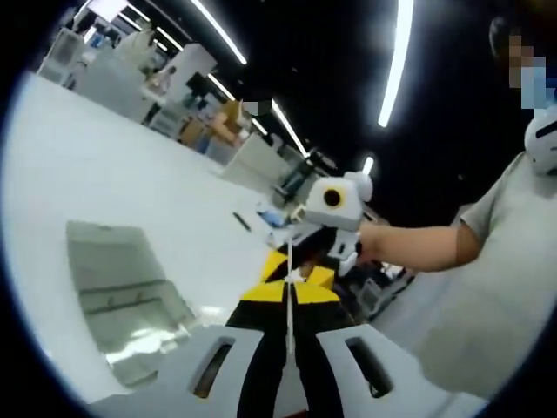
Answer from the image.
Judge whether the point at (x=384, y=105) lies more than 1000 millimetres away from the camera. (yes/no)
yes
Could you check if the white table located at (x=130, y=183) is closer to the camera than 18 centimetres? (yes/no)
no
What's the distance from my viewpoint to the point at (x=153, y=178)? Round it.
50 centimetres.
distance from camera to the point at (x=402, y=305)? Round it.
Looks like 185 centimetres.
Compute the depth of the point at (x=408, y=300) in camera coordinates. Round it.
It's 180 centimetres away.
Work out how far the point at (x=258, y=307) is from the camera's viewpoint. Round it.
That's 8 centimetres.
